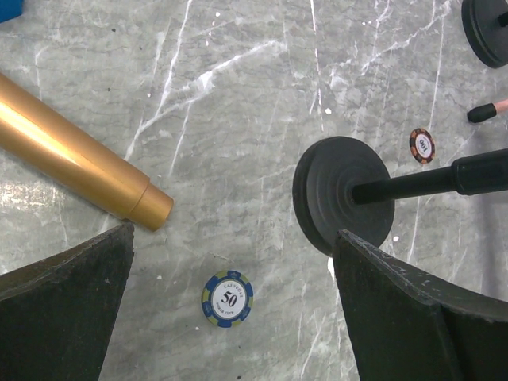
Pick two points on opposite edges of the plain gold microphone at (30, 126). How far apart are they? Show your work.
Real span ≈ 3.1 cm
Edges: (12, 153), (46, 105)
Apparent span = √((46 − 12)² + (153 − 105)²) = 59 px
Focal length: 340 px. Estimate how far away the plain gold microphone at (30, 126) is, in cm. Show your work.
Distance from the camera = focal length × real span / apparent span = 340 × 3.1 / 59 = 17.9 cm
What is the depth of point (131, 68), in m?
0.237
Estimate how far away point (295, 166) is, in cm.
29.3
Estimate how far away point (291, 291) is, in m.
0.274
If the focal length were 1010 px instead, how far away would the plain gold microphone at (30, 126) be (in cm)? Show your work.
Distance from the camera = focal length × real span / apparent span = 1010 × 3.1 / 59 = 53.1 cm
